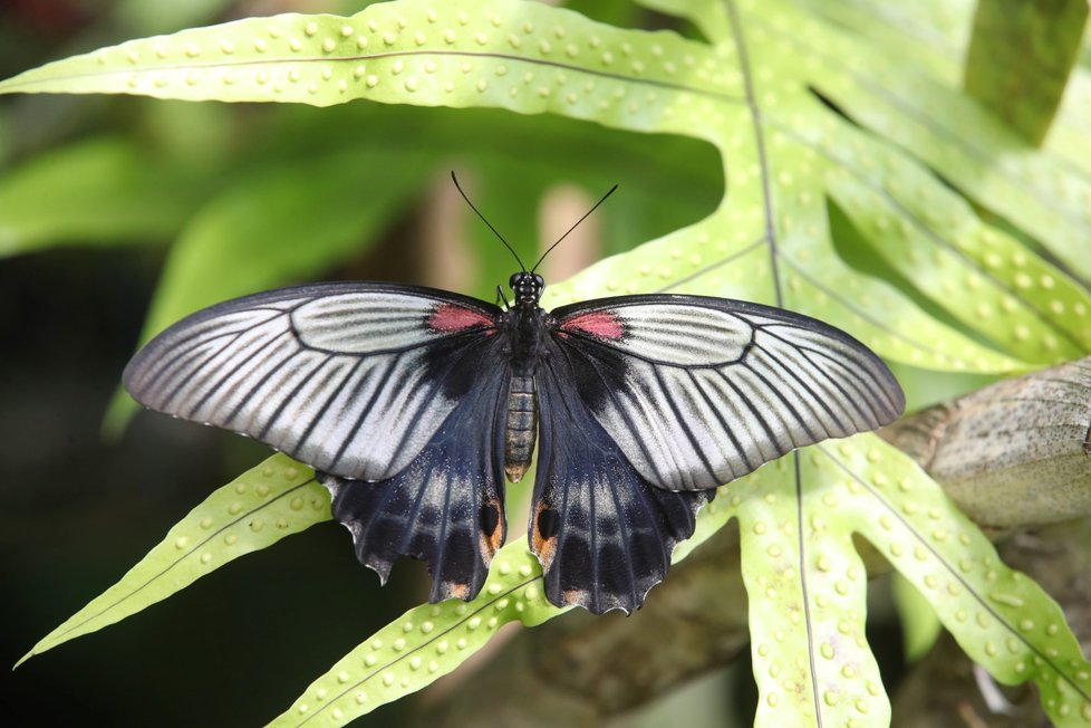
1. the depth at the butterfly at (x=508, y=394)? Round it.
27 centimetres.
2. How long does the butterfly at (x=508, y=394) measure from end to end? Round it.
12 centimetres.
